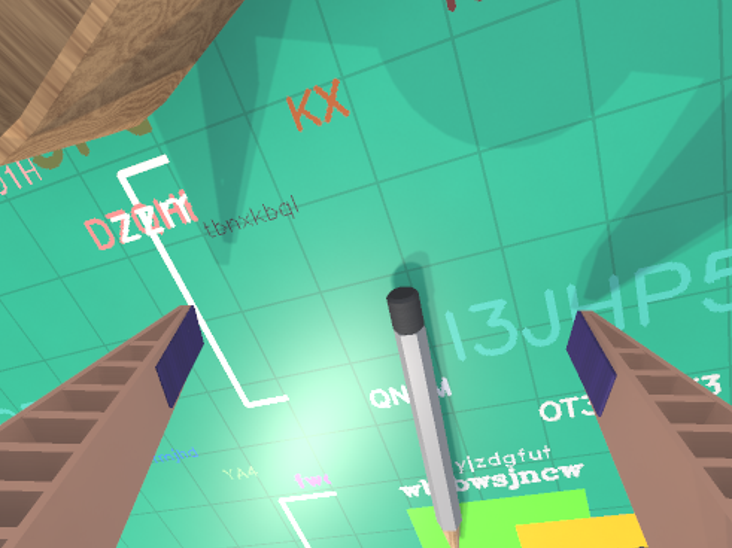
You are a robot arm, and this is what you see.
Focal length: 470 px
**Point (696,297) is it farther from camera than point (131,106)? True or false?**
true

**I want to know how far the pencil at (425,408) is from the camera. Roughly is fine.**
It's about 16 cm away.

**please estimate depth for point (446,107)
Roughly is fine.**
Maybe 12 cm.

**Which one's nearer, point (21,55) or point (27,259)?**
That would be point (21,55).

**At what distance from the camera does point (151,133) appear? Roughly is fine.**
It's roughly 14 cm from the lens.

**Say whether point (431,97) is located less than 8 cm from the camera that shot this. True or false?**
false

